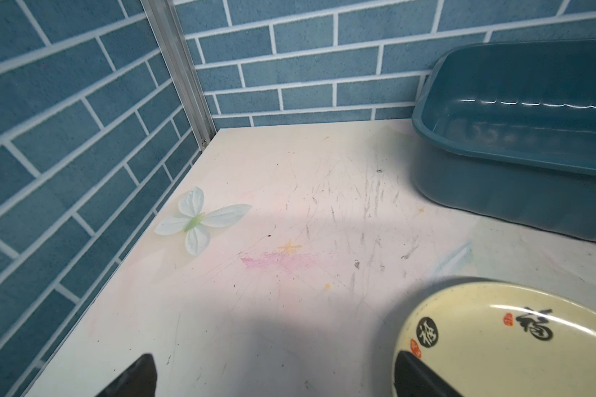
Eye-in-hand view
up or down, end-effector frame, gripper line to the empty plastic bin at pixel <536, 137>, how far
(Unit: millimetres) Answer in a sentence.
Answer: According to the wrist camera, the empty plastic bin at pixel <536, 137> sits relative to the claw's center line at 37 millimeters up.
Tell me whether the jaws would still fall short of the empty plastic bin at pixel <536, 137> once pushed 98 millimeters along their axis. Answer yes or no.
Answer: yes
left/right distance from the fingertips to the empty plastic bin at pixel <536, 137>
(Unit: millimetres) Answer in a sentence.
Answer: To be in line with the empty plastic bin at pixel <536, 137>, the fingertips should slide 294 millimeters right.
